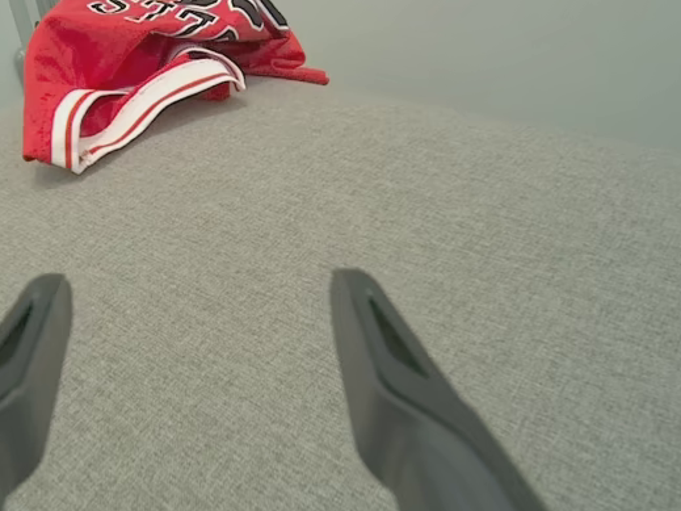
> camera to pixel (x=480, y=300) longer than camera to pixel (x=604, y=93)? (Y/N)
N
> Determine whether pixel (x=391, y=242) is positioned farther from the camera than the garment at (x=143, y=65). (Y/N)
N
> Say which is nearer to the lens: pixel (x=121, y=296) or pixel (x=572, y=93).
Pixel (x=121, y=296)
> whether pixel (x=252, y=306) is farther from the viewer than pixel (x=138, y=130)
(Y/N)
N
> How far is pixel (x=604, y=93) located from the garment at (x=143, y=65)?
17.8 in
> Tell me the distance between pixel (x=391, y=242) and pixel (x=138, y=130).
7.4 in
